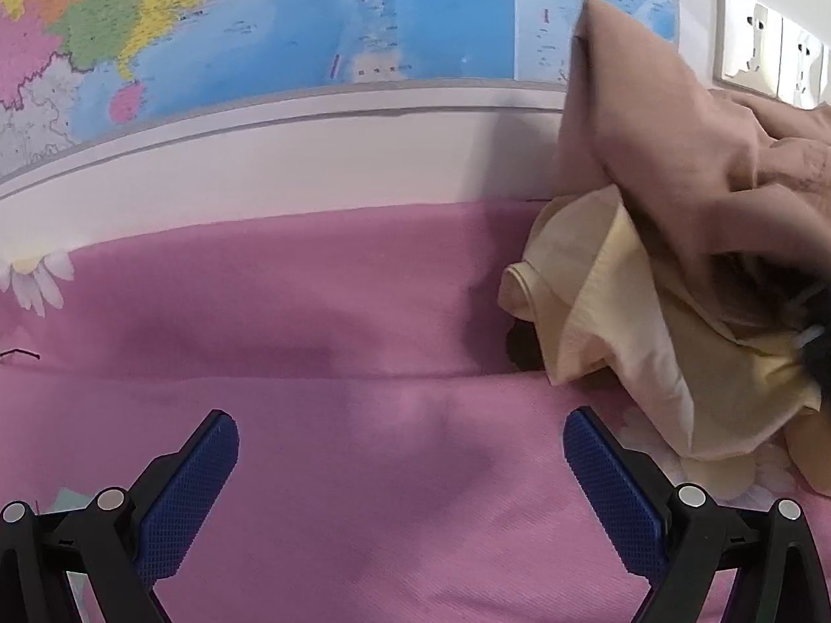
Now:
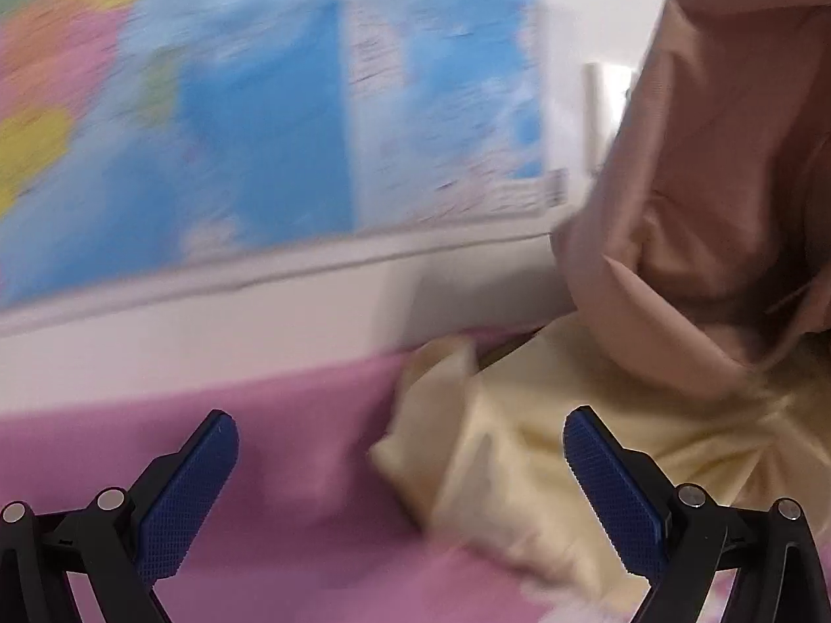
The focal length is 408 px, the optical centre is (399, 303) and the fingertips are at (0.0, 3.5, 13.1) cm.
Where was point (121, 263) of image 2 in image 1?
[281, 82]
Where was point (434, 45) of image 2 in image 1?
out of view
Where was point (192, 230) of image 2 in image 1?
[358, 57]
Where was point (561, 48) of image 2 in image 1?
out of view
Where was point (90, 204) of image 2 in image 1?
[256, 28]
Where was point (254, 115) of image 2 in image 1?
out of view
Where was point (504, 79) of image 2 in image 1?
out of view
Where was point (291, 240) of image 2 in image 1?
[453, 77]
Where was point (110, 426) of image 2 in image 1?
[236, 242]
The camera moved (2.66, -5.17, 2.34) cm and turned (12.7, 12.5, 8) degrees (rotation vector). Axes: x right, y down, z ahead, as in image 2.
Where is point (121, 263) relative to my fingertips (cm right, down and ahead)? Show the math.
Match in image 1: (281, 82)
Lens distortion: too large to triangulate
Depth by eye: about 20.3 cm
Right of the camera: about -16.7 cm
Down from the camera: about -2.4 cm
From the fingertips = (right, down, depth) - fingertips = (-16.7, -2.4, 20.3) - (0.0, 3.5, 13.1) = (-16.7, -5.9, 7.2) cm
If I closed now, would that point be between the fingertips? no
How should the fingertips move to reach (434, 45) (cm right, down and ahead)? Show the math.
Match in image 1: out of view, so can't triangulate
Depth by eye: about 20.6 cm
Right of the camera: about 2.0 cm
Down from the camera: about -15.2 cm
From the fingertips = (right, down, depth) - fingertips = (2.0, -15.2, 20.6) - (0.0, 3.5, 13.1) = (2.0, -18.7, 7.5) cm
If I closed now, would that point be between the fingertips? no
